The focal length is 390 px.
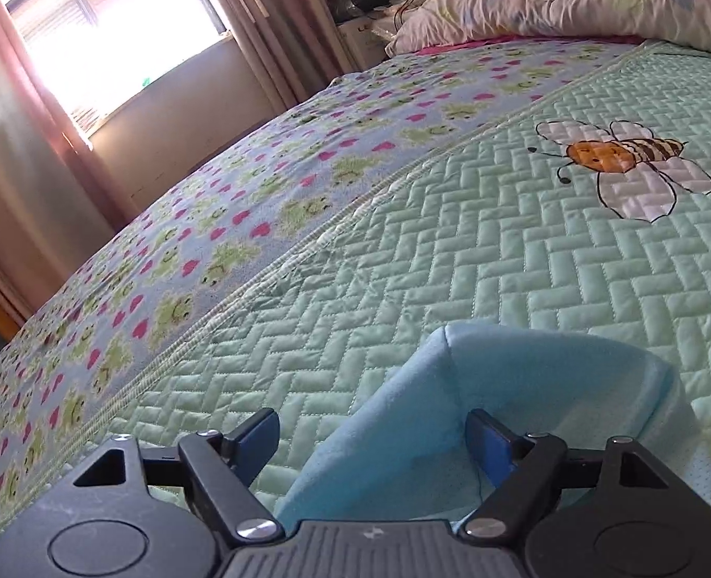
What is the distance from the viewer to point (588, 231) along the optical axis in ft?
0.720

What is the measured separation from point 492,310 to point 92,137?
1877mm

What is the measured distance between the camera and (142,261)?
0.587 metres

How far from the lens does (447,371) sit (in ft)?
0.442

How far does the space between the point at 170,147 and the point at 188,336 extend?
5.318 feet

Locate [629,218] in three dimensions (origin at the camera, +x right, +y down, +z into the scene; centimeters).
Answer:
(18.0, -5.2, 21.1)

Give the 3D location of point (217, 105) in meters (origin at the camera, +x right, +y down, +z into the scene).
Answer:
(-0.665, -0.896, 1.657)

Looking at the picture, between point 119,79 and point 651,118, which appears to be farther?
point 119,79

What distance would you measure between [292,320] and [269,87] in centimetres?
179.2

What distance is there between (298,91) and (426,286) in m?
1.842

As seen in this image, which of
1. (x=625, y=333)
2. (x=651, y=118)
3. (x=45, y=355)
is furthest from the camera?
(x=45, y=355)

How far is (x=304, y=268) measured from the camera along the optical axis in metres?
0.322

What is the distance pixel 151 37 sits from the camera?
1430 millimetres

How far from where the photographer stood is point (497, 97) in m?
0.474

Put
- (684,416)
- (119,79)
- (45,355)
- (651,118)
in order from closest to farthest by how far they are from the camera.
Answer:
(684,416), (651,118), (45,355), (119,79)

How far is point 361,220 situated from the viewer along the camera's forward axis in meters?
0.340

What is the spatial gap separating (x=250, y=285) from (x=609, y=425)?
31.1cm

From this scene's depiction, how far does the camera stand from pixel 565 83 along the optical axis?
0.430m

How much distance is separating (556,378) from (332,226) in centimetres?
27.7

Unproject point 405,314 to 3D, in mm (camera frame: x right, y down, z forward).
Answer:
(30, 15, 235)

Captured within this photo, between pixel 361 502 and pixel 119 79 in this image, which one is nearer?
pixel 361 502

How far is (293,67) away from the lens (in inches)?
67.25

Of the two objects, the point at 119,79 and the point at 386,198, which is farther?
the point at 119,79
